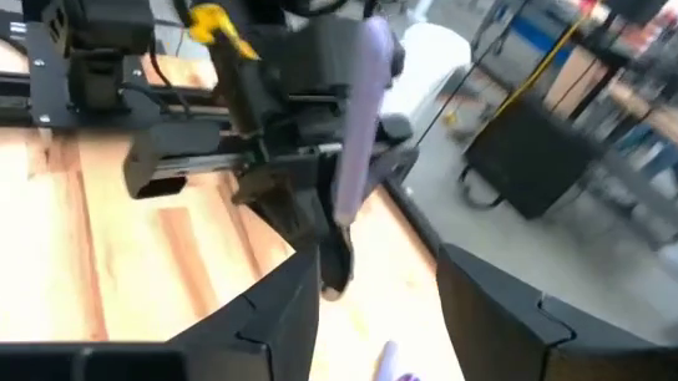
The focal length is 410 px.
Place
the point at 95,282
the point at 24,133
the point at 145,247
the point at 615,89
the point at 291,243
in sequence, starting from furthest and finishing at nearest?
the point at 615,89
the point at 24,133
the point at 145,247
the point at 95,282
the point at 291,243

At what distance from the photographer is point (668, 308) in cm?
234.6

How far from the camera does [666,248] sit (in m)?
2.38

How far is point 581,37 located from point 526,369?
3152 millimetres

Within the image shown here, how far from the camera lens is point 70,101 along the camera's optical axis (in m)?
0.45

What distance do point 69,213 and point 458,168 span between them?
94.85 inches

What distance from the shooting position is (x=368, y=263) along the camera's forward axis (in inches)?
19.59

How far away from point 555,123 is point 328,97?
2.25 meters

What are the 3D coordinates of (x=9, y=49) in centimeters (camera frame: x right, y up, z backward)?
(-41.5, 17.9, -51.1)

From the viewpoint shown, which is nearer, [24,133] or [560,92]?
[24,133]

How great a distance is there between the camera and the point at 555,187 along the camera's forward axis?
7.298 feet

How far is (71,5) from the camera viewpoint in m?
0.37

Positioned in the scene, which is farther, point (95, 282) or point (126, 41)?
point (126, 41)

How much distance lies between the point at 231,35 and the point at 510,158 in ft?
7.68

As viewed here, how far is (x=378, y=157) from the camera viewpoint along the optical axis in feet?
1.01

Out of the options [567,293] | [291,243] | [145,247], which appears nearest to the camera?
[291,243]

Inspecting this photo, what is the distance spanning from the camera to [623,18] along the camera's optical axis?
2396 millimetres

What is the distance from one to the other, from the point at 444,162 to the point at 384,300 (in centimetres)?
220.3

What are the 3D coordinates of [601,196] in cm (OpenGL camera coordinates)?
(162.3, -3.5, -244.3)

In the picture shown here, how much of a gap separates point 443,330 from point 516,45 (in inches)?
187.48

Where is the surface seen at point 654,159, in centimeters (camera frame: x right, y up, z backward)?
(193.4, 18.7, -240.4)

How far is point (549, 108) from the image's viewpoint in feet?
7.26

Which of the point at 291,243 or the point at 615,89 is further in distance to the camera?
the point at 615,89
